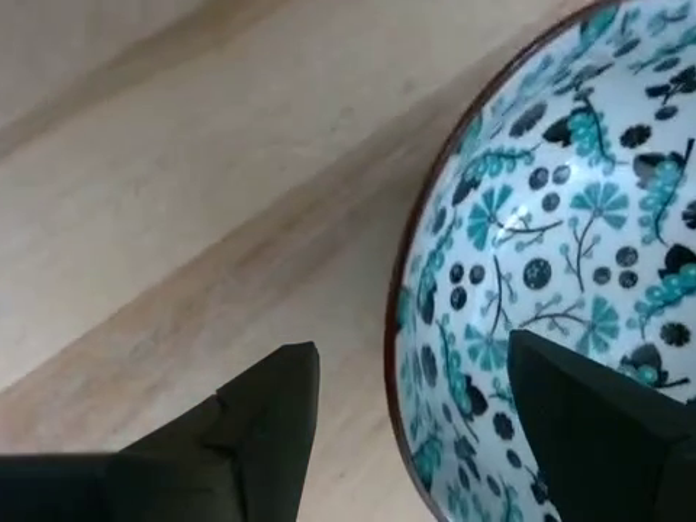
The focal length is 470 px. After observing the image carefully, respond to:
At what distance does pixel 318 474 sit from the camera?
5.54 inches

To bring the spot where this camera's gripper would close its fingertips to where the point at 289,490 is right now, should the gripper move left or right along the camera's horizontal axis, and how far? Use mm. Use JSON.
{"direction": "left", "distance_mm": 25}

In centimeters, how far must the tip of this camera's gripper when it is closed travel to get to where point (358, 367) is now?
3.4

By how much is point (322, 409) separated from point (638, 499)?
91 mm

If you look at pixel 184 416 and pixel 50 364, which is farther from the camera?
pixel 50 364

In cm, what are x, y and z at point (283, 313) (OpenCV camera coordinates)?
(-1.8, 1.5, 13.1)

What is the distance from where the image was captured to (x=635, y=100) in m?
0.101

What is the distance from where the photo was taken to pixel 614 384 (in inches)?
2.93

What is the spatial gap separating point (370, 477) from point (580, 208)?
0.331 feet

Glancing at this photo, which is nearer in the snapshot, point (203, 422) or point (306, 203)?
point (203, 422)

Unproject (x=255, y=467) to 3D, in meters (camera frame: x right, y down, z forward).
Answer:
(-0.013, 0.029, 0.065)

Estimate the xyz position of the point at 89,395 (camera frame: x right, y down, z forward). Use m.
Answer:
(-0.066, 0.034, 0.121)

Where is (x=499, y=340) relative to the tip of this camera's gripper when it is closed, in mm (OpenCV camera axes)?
(24, 0, 10)

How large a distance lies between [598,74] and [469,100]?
1.77 inches

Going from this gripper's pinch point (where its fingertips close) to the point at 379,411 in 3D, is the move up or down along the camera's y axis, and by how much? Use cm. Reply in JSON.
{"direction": "down", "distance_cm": 2.6}

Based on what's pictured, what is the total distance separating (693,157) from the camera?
0.356 ft

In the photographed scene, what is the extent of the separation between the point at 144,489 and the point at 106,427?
0.098 m

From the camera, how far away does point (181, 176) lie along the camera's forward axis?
0.119m

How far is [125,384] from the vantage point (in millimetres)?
123

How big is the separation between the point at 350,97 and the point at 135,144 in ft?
0.181

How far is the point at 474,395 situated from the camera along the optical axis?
0.111 meters

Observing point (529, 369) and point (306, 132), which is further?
point (306, 132)

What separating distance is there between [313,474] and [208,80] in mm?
114

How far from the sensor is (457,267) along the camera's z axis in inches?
4.42

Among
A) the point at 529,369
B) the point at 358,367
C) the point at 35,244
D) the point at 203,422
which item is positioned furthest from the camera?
the point at 358,367

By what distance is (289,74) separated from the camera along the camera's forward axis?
4.77 inches

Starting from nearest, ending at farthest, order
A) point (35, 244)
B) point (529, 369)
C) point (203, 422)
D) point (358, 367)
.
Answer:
point (203, 422) < point (529, 369) < point (35, 244) < point (358, 367)
